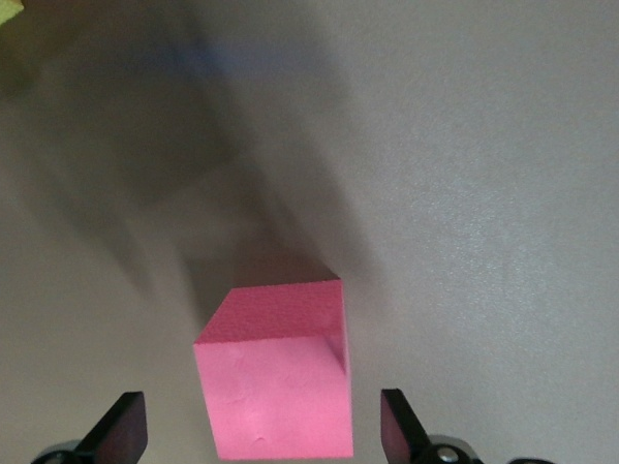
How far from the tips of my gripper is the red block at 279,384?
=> 1.0 cm
